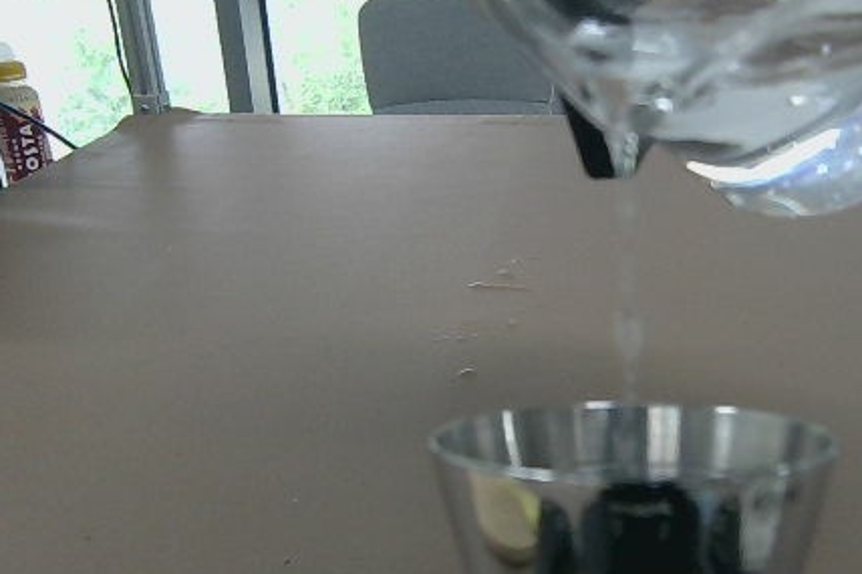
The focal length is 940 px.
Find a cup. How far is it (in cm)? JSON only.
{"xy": [633, 536], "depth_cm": 9.1}
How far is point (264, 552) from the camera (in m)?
0.41
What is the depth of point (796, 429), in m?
0.12
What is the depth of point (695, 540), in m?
0.09
